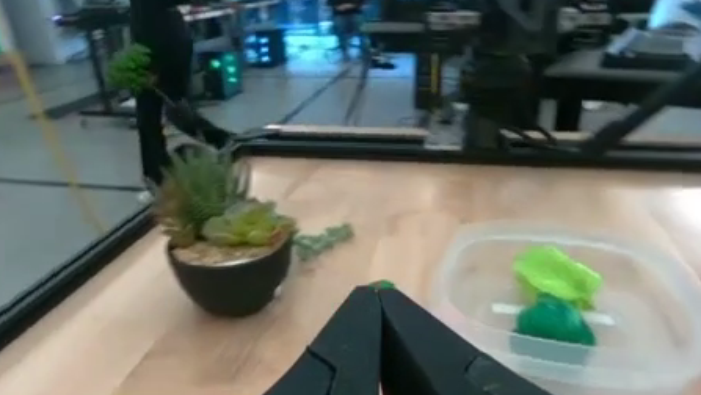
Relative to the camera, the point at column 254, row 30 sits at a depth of 520.2 cm.
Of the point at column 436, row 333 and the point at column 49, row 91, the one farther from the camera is the point at column 49, row 91.
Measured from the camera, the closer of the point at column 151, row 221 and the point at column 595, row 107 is the point at column 151, row 221.
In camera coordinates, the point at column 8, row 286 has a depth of 208.0 cm.
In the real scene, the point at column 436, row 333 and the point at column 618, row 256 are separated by 38.5 cm, point to point.
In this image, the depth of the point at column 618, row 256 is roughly 40.9 cm.
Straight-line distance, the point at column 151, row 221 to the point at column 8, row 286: 197.8 cm.
